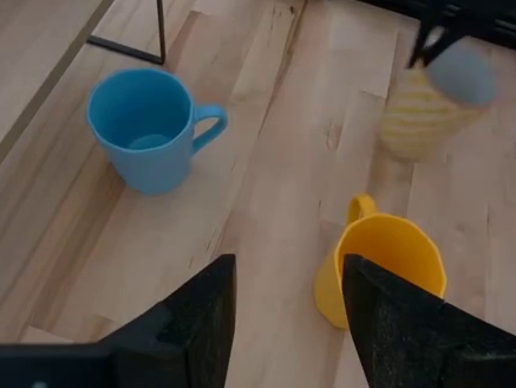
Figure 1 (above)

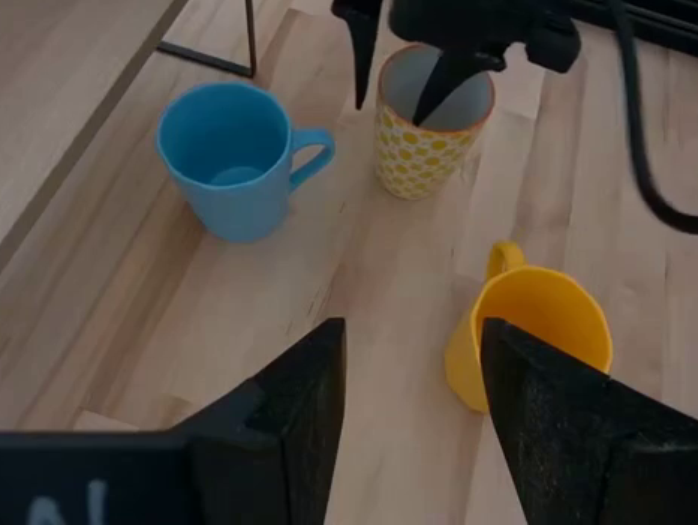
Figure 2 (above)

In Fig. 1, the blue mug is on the left.
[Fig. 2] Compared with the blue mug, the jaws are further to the right in the image.
